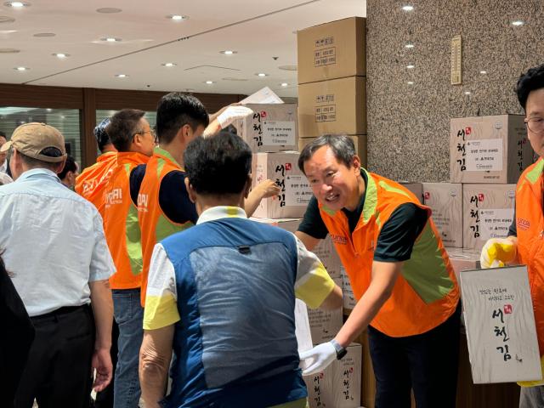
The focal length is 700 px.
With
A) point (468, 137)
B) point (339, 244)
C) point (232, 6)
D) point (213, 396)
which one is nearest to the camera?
point (213, 396)

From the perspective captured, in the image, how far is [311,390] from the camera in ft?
11.8

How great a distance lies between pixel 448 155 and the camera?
355 centimetres

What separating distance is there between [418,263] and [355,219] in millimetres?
261

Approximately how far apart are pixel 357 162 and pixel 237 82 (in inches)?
445

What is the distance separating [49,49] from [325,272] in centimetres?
845

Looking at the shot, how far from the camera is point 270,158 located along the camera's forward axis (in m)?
3.52

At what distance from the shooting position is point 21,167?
2.38 metres

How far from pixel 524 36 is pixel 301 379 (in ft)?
7.21

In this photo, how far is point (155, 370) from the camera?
155 cm

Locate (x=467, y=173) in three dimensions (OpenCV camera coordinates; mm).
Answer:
(896, -139, 3197)

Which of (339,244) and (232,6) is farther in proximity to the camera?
(232,6)

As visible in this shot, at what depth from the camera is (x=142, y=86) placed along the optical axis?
14031mm

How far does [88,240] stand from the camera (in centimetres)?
239

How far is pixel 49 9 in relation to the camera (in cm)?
684

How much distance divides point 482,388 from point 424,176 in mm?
1125

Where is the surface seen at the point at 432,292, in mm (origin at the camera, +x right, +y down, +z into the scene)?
(549, 304, 2385)

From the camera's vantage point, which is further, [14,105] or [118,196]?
[14,105]

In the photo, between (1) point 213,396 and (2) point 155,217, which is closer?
(1) point 213,396

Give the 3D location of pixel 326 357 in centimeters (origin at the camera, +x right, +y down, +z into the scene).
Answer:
(15, 42, 192)

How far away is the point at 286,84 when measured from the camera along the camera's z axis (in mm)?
13898

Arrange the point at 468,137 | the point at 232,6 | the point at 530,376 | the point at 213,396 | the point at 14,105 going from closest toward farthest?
1. the point at 213,396
2. the point at 530,376
3. the point at 468,137
4. the point at 232,6
5. the point at 14,105

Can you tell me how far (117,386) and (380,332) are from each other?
1.24 m
